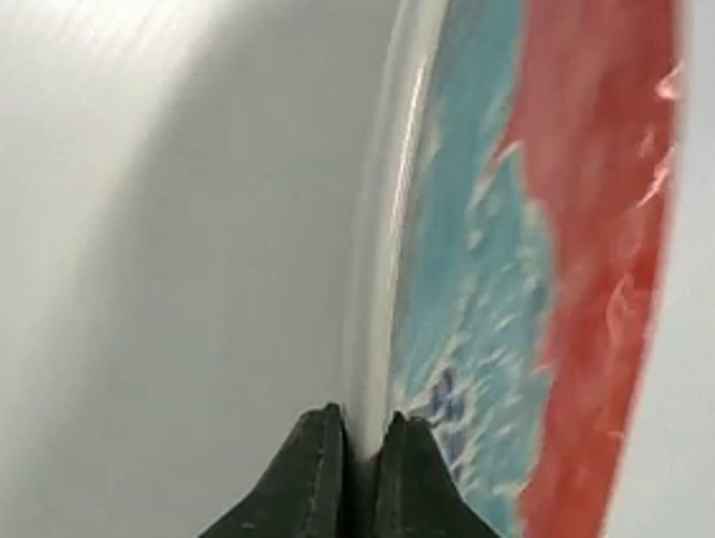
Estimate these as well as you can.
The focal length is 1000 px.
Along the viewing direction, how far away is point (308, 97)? I'd say 27.2 centimeters.
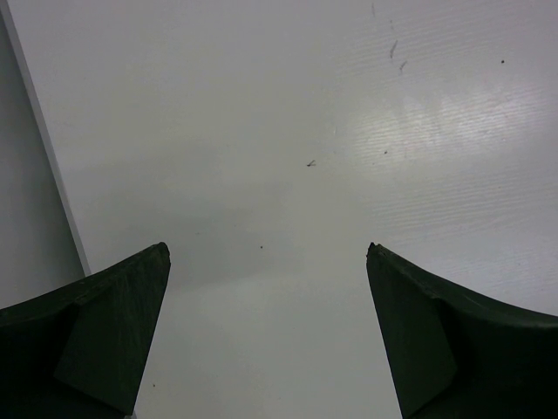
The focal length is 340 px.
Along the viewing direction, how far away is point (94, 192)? I'd say 34.7 centimeters.
